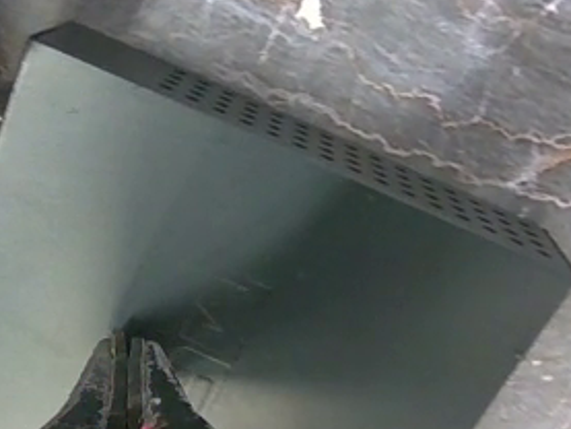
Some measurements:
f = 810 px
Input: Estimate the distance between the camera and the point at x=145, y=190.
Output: Around 0.138 m.
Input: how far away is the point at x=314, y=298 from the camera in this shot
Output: The point at x=314, y=298 sits about 0.144 m away.
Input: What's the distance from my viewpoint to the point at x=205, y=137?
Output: Depth: 0.135 m.
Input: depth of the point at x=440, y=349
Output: 0.146 m from the camera.
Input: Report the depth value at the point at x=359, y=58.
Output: The depth is 0.156 m.
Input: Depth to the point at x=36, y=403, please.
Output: Depth: 0.154 m.
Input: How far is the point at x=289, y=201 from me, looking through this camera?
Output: It's 0.138 m away.
